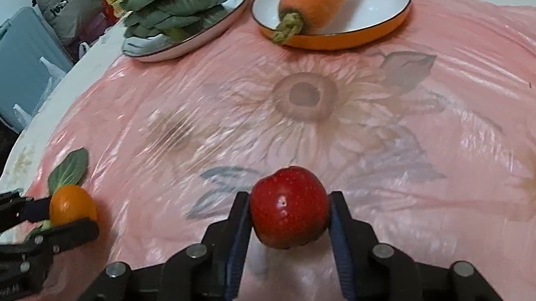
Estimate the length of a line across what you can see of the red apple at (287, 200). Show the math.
Actual size: about 3.3 cm
Edges: (280, 169), (299, 246)
Size in the image = sqrt((299 - 280)^2 + (246 - 169)^2) = 79 px
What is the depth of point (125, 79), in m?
0.28
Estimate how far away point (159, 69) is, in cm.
27.0
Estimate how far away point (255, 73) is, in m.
0.23
